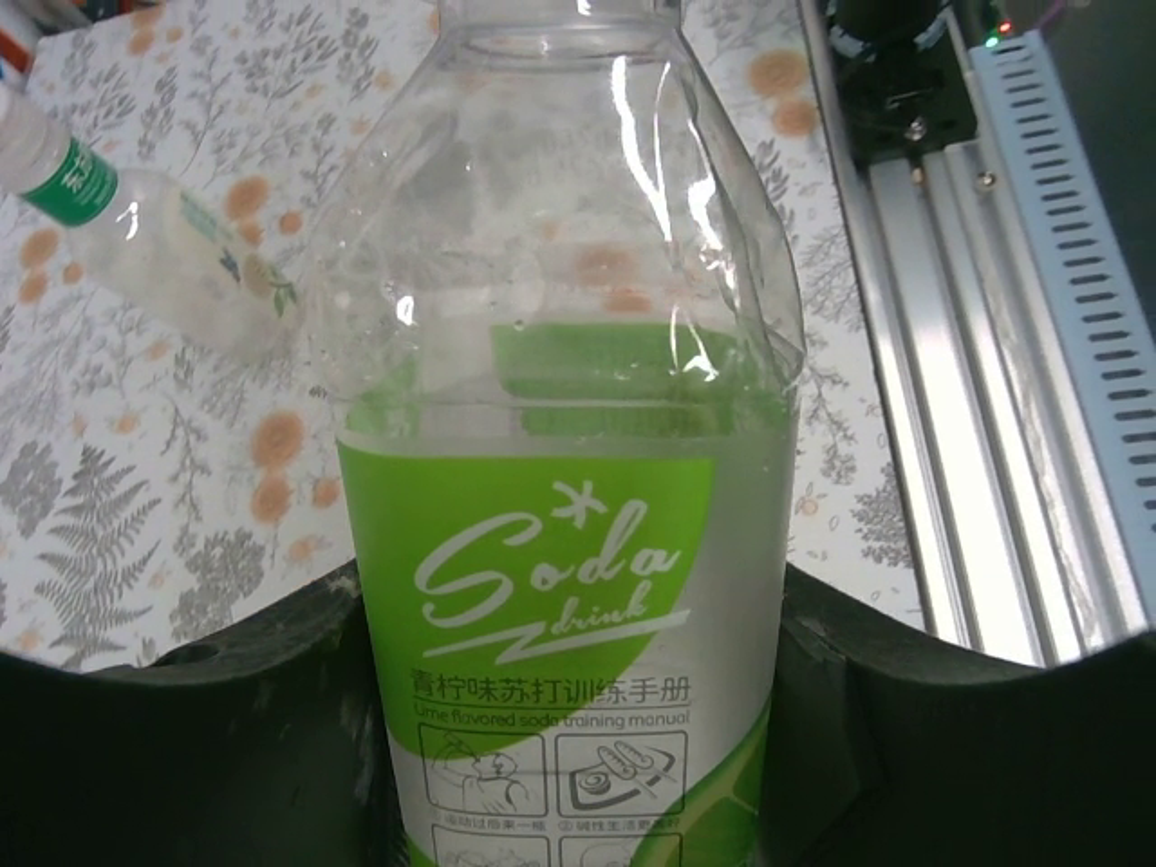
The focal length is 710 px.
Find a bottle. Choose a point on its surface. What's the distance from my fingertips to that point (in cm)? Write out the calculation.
Where the fingertips would meet: pixel (577, 524), depth ≈ 14.9 cm
Bottle: pixel (141, 233), depth ≈ 37.6 cm
Forward = object depth − fingertip depth = 37.6 − 14.9 = 22.7 cm
Right of the fingertips ≈ -23.2 cm
Down from the fingertips ≈ -12.7 cm
Straight-line distance = √(forward² + right² + down²) = √(22.7² + (-23.2)² + (-12.7)²) = 34.9 cm
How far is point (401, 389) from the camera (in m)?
0.073
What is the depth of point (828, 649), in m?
0.076
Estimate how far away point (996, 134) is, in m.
0.411
